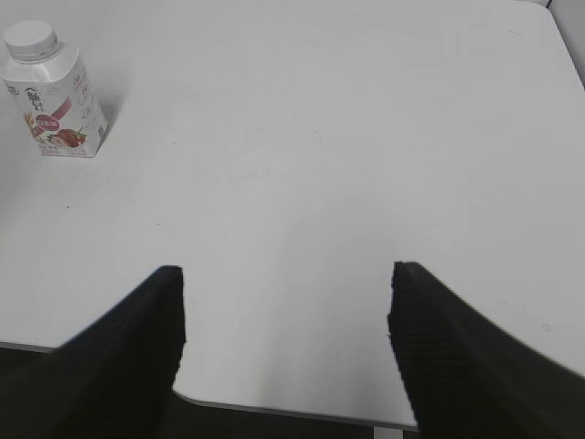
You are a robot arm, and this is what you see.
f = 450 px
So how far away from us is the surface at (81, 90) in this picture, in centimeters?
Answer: Close to 41.2 centimeters.
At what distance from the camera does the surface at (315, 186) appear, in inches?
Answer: 17.5 inches from the camera.
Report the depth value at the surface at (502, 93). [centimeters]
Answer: 53.8 centimeters from the camera.
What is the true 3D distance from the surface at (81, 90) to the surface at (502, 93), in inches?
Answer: About 18.1 inches, straight-line.
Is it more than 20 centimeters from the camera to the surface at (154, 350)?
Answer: no
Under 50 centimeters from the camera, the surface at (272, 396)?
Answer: yes
